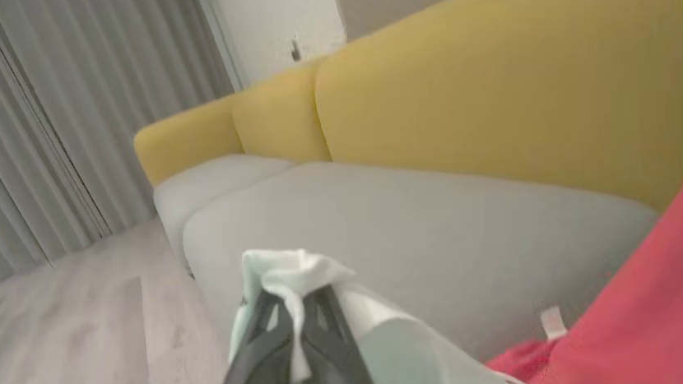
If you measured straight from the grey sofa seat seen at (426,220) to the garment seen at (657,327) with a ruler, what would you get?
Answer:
approx. 41.3cm
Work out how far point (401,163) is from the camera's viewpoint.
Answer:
approx. 114.7cm
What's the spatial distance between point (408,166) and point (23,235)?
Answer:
approx. 311.2cm
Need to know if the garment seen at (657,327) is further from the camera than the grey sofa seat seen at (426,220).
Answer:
no
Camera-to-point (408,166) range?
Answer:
approx. 112.5cm
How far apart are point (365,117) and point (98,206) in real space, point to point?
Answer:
approx. 272.0cm
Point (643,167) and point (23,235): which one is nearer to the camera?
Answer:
point (643,167)
